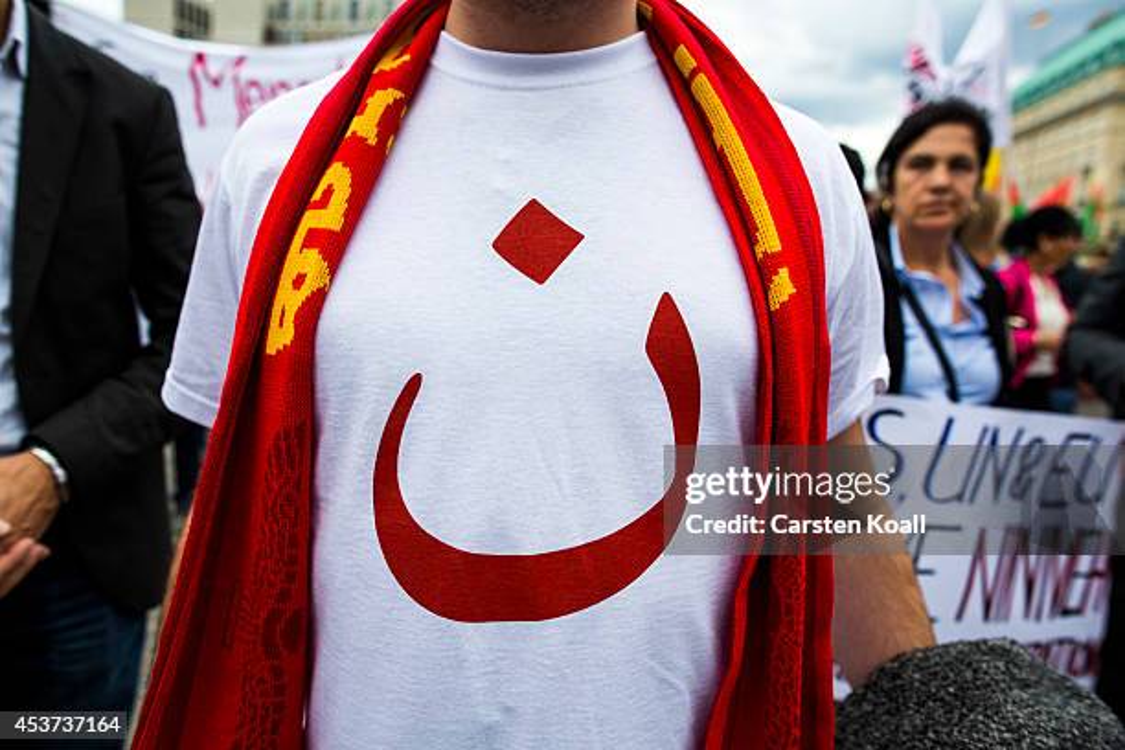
Input: In this image, which is closer: the woman with dark hair at pixel (936, 261) or the black suit jacket at pixel (94, 300)? Reply in plain English.
Output: Between the woman with dark hair at pixel (936, 261) and the black suit jacket at pixel (94, 300), the one closer to the camera is the black suit jacket.
Input: please estimate depth for the spot at (747, 146)
I need it in millimeters. Reply in plain English.
Output: The camera is separated from the spot at (747, 146) by 1098 millimeters.
Input: What is the depth value of the spot at (857, 293) (millimeters)? Reply in plain English.
Output: The scene depth at the spot at (857, 293) is 1165 millimeters.
Input: What depth does the camera see the spot at (745, 385) at (millimeters)? Reply in plain English.
Output: From the viewpoint of this photo, the spot at (745, 385) is 1064 millimeters away.
Input: Measure the woman with dark hair at pixel (936, 261) to the black suit jacket at pixel (94, 300), straight line. I need it in millimeters. Reply in plain English.
Output: The straight-line distance between the woman with dark hair at pixel (936, 261) and the black suit jacket at pixel (94, 300) is 1489 millimeters.
Input: From the spot at (747, 146), how far is the spot at (473, 379) (millimeters)? Reply in plain English.
Output: As the crow flies, the spot at (747, 146) to the spot at (473, 379) is 315 millimeters.
Input: Could you estimate how far the spot at (473, 379) is from the camera (millimeters)? Reply in plain English.
Output: In camera coordinates, the spot at (473, 379) has a depth of 1028 millimeters.
